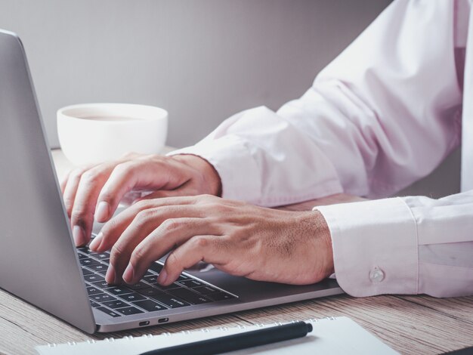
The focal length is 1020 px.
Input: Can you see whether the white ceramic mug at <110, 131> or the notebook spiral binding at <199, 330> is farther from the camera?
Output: I'd go with the white ceramic mug.
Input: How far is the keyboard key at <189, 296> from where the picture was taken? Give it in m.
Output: 0.753 metres, roughly.
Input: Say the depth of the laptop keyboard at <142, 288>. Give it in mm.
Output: 763 millimetres, roughly.
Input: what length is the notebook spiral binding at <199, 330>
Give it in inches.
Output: My estimate is 7.7 inches.
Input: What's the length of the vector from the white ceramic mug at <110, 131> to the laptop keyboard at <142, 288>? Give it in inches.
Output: Somewhere around 16.6 inches.
